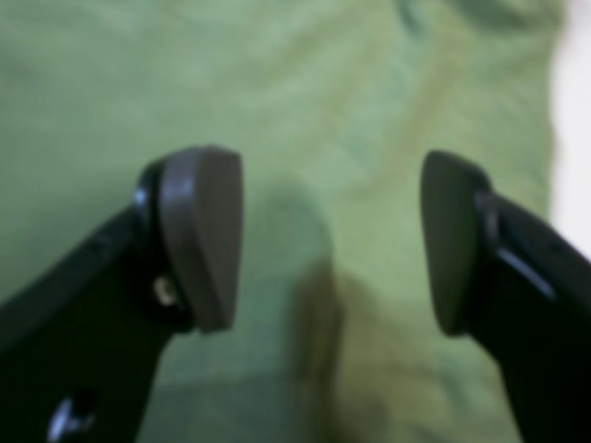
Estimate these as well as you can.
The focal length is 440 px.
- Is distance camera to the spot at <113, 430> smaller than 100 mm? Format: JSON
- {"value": true}
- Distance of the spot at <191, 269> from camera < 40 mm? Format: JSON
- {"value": false}
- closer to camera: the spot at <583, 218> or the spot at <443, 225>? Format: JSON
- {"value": "spot at <443, 225>"}
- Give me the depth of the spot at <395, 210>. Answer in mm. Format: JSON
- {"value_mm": 156}
